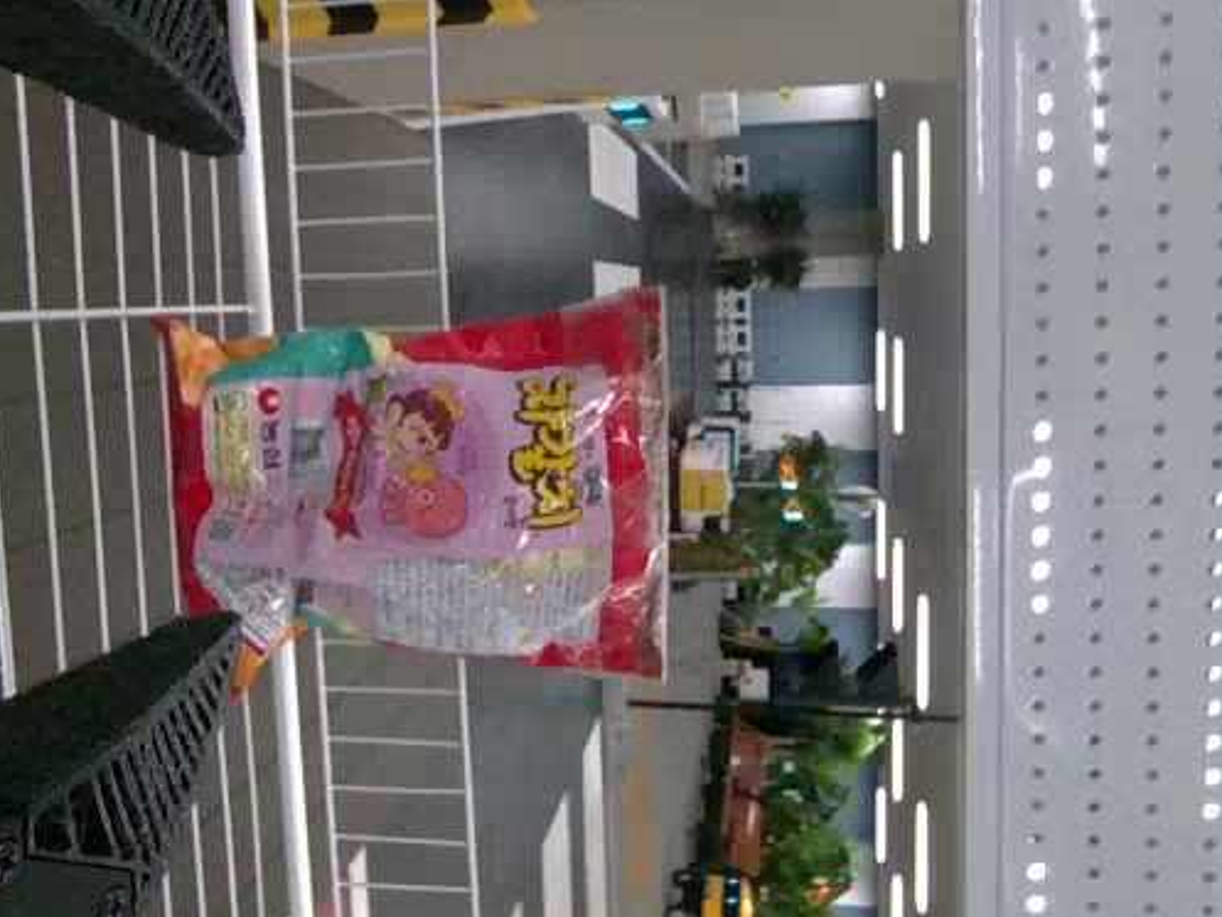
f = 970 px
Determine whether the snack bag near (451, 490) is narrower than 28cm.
yes
